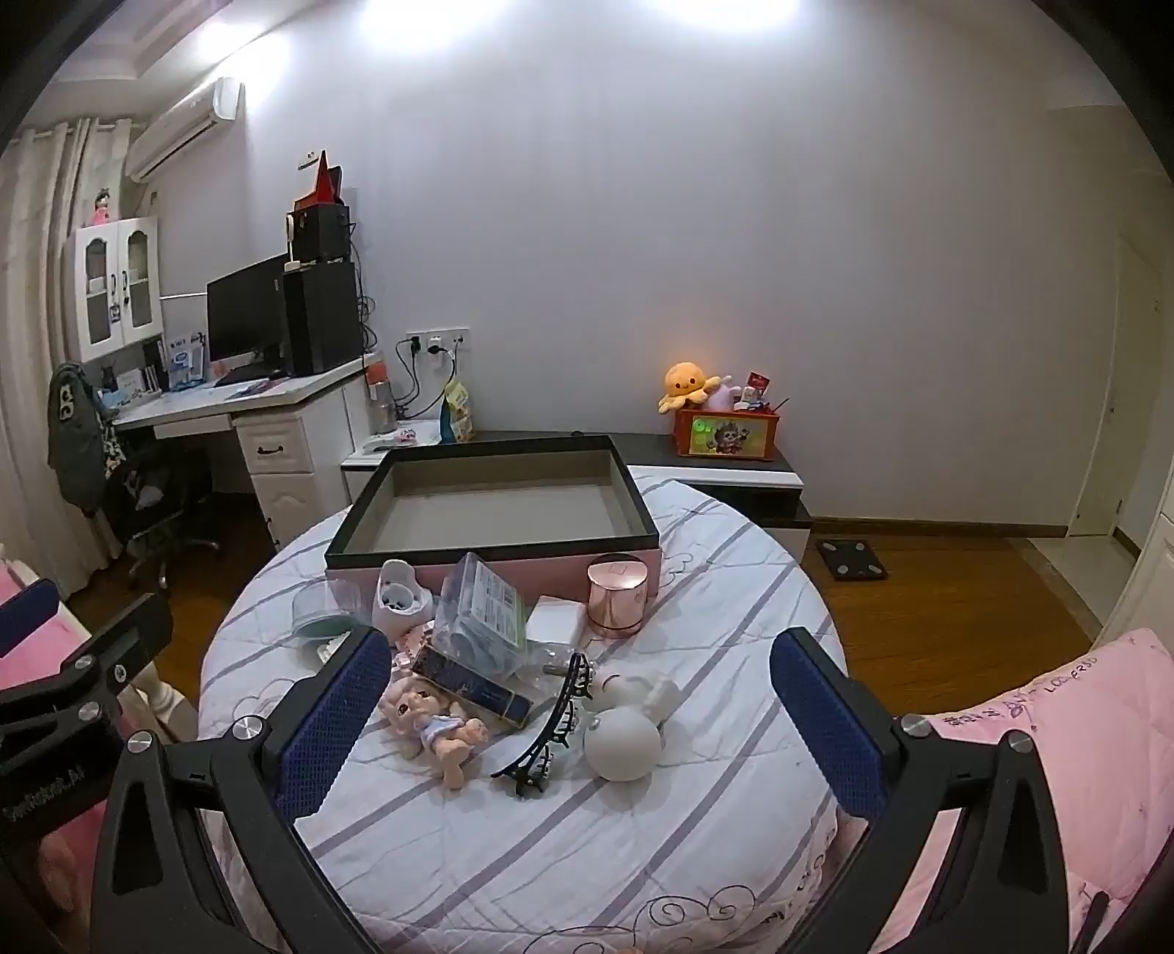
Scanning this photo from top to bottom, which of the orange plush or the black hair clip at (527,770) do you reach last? The black hair clip
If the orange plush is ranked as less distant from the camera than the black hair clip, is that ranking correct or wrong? Wrong
